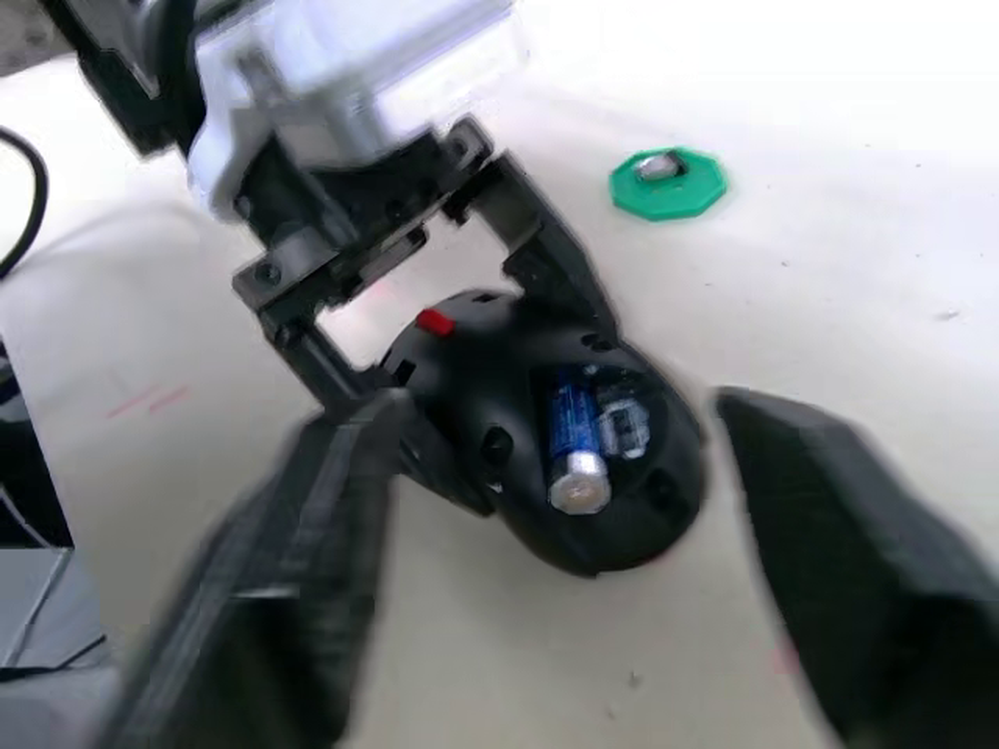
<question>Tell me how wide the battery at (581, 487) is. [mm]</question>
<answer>~12 mm</answer>
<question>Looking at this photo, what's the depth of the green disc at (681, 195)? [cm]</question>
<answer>~24.1 cm</answer>
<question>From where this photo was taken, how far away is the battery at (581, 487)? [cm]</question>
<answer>~14.3 cm</answer>
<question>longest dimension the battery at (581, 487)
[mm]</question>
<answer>~33 mm</answer>
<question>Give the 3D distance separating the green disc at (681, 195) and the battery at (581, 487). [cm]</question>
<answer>~14.7 cm</answer>
